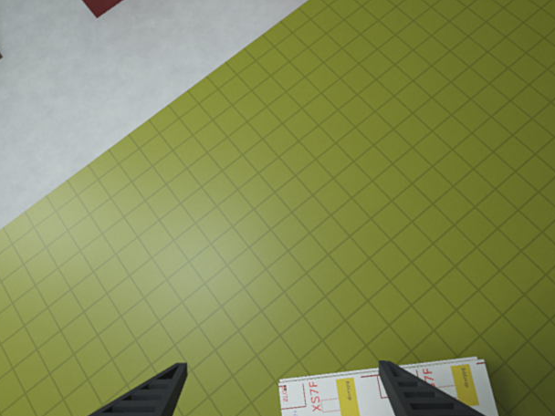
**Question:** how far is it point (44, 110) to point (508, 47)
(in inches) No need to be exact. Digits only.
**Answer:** 59

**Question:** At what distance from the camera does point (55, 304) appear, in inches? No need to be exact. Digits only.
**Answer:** 16

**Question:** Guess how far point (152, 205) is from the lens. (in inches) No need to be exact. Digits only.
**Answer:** 17

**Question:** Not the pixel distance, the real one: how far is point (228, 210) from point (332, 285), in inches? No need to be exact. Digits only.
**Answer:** 6

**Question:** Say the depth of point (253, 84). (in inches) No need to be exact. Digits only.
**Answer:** 18

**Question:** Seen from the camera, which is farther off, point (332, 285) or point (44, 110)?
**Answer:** point (44, 110)

